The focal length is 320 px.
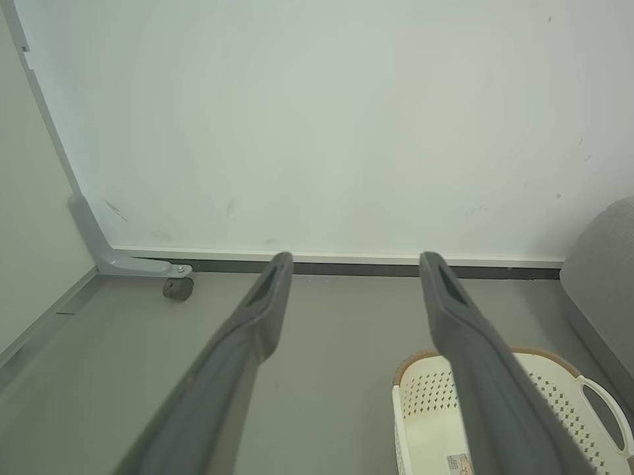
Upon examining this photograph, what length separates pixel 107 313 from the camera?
74.2 centimetres

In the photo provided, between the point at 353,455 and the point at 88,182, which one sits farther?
the point at 88,182

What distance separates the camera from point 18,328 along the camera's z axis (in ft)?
1.91

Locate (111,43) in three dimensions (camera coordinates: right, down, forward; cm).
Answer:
(-36.2, -34.5, 60.1)

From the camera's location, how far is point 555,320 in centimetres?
68.2

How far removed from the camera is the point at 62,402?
0.57 meters

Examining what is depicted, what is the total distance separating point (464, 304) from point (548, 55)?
0.70 metres

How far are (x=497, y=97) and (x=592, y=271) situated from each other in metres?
0.39

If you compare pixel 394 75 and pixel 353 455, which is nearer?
pixel 353 455

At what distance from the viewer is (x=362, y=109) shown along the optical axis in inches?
24.55

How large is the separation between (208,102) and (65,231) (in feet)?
1.25

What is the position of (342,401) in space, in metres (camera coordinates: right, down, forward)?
(0.047, 0.299, 0.562)

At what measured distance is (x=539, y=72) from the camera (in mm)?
557

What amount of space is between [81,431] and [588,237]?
0.99 meters

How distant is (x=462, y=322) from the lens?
0.253 feet

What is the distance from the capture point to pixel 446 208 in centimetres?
71.6

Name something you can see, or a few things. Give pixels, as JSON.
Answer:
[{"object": "sticker", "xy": [456, 461]}]

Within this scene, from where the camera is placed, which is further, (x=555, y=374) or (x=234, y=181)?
(x=234, y=181)
